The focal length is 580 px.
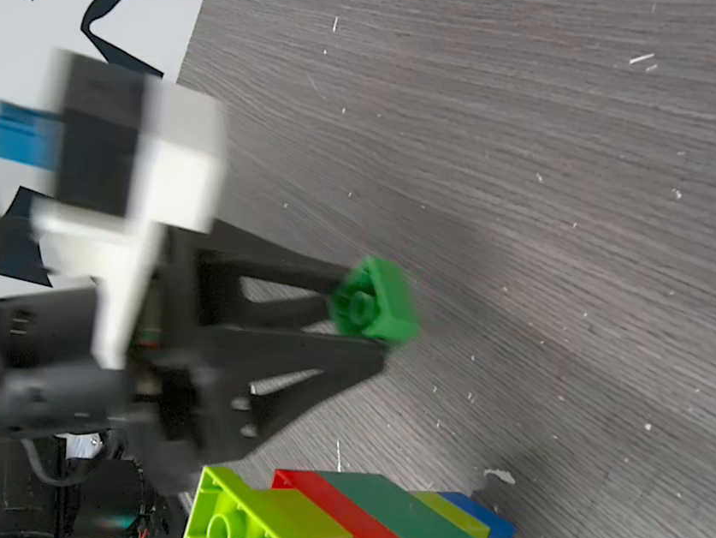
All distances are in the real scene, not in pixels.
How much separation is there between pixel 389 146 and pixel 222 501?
23.6 centimetres

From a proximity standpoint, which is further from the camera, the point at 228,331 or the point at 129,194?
the point at 228,331

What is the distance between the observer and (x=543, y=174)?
0.275m

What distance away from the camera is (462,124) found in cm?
32.1

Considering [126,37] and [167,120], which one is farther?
[126,37]

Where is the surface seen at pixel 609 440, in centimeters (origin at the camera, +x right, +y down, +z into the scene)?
(9.8, 6.3, 21.8)

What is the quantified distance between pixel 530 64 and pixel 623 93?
5.4 cm

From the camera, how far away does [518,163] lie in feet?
0.939

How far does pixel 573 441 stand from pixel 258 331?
134 millimetres

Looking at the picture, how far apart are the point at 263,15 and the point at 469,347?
362 mm

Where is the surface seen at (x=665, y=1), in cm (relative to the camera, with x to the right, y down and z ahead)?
(12.7, -10.0, 25.4)

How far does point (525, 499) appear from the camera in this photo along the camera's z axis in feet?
0.775

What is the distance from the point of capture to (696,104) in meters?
0.232

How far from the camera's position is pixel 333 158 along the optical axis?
0.399 m

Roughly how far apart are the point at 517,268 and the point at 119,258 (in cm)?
17.5

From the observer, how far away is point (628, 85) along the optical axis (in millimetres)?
256

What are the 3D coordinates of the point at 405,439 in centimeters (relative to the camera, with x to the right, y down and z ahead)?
(2.4, 8.4, 29.3)

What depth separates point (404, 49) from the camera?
37.2 cm

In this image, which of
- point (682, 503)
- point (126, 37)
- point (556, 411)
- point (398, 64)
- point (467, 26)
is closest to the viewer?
point (682, 503)

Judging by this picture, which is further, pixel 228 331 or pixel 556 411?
pixel 556 411

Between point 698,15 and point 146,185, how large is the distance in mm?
219

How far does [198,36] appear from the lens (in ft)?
2.042

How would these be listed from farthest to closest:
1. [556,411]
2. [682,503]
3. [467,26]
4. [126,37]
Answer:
[126,37] > [467,26] > [556,411] > [682,503]
